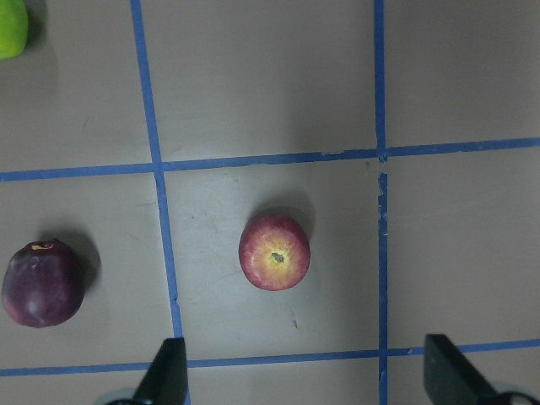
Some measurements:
**Question:** From the fingertips, how far forward (along the gripper axis) is the green apple located at (13, 17) (millimeters)? Answer in JSON.
**Answer:** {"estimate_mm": 207}

**Question:** What lateral offset do the fingertips have to make up to be aligned with the green apple located at (13, 17) (millimeters)? Answer in JSON. Positive means right.
**Answer:** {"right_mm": -244}

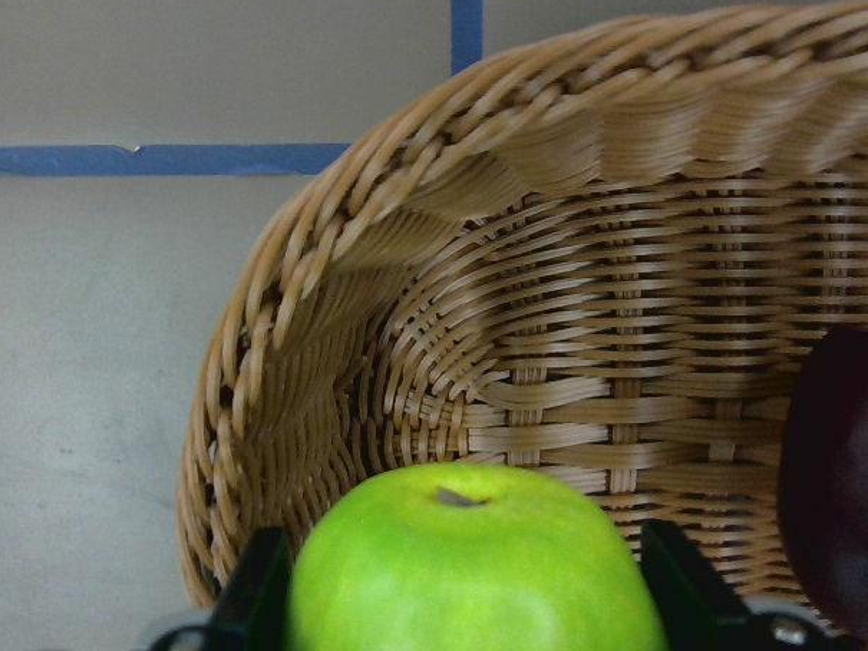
**Question:** From the fingertips, how far forward (along the gripper axis) is the basket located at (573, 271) (millimeters)? Answer in JSON.
**Answer:** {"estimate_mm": 54}

**Question:** What lateral offset do the fingertips have to make up to be aligned with the green apple (millimeters)? Answer in JSON. Use signs: + is right.
**Answer:** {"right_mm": -5}

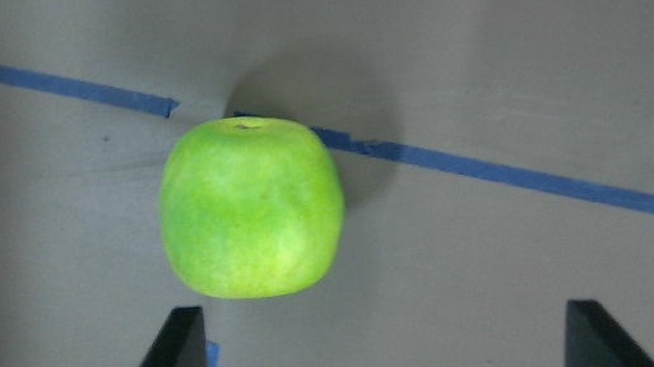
**Question:** From the fingertips, how far forward (along the gripper axis) is the green apple (millimeters)? Answer in JSON.
**Answer:** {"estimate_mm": 74}

**Question:** What lateral offset do the fingertips have to make up to be aligned with the green apple (millimeters)? Answer in JSON. Positive means right.
**Answer:** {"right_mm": -46}

